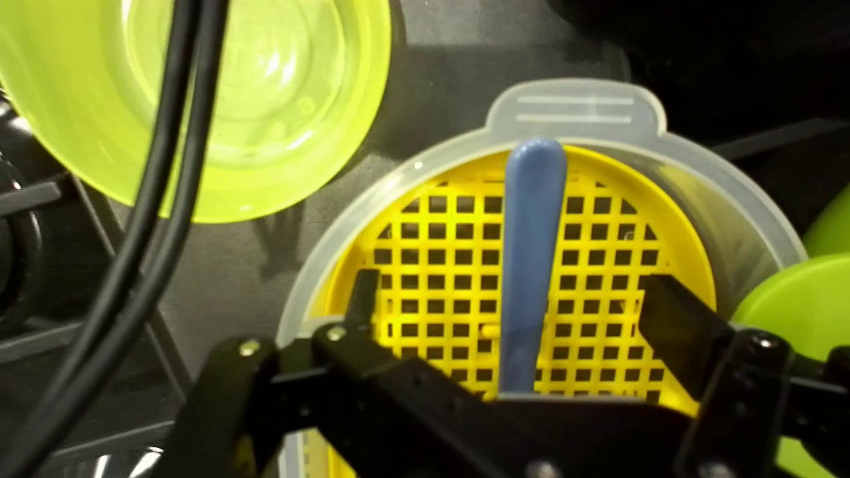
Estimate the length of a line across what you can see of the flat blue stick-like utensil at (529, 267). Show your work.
Actual span ~ 1.6 cm
Opposite edges: (502, 265), (552, 269)
Span in the image = sqrt((552 - 502)**2 + (269 - 265)**2) = 50 px
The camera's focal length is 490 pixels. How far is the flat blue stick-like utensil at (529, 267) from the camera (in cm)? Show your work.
Distance = focal length * actual span / span in the image = 490 * 1.6 / 50 = 15.7 cm
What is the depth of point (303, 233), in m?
0.219
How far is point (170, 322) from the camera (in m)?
0.229
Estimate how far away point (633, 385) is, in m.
0.213
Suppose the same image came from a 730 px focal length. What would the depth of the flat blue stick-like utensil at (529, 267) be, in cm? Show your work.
Distance = focal length * actual span / span in the image = 730 * 1.6 / 50 = 23.4 cm
